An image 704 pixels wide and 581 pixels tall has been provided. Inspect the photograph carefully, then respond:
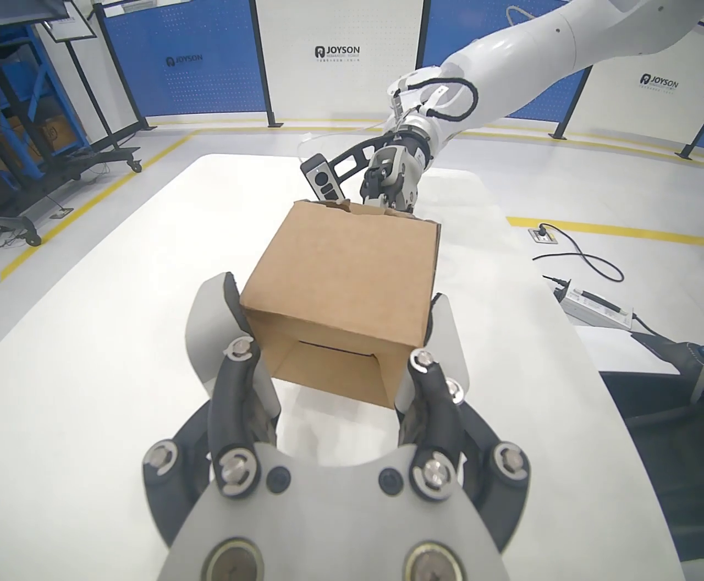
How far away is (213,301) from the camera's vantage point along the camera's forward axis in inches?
3.82

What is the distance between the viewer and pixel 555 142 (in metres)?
2.36

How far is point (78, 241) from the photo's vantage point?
54.60 inches

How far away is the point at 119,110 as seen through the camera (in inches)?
100.44

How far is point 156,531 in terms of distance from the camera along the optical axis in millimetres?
153

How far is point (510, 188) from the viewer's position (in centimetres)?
177.0

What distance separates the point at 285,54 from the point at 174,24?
3.435ft

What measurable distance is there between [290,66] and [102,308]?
9.757 ft

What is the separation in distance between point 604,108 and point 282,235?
3752 mm

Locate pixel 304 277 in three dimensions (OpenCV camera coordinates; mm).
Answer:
(-13, -7, 112)

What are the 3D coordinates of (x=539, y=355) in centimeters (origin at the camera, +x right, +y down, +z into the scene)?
(19.9, 5.9, 24.9)

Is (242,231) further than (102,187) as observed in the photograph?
No

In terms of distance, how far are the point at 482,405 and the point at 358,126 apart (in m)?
3.06

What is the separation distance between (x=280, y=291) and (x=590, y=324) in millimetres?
1334

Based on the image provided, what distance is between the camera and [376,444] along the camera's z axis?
0.19 meters

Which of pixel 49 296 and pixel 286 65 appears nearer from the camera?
pixel 49 296

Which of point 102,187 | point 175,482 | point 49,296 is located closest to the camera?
point 175,482

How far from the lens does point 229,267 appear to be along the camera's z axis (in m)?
0.32

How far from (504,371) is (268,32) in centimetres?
313.0

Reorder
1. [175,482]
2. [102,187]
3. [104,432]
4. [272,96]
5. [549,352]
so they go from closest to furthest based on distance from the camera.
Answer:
[175,482] < [104,432] < [549,352] < [102,187] < [272,96]

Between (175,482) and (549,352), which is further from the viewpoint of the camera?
(549,352)

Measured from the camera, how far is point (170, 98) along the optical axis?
2643 mm

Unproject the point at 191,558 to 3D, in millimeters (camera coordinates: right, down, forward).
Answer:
(-28, 51, 47)
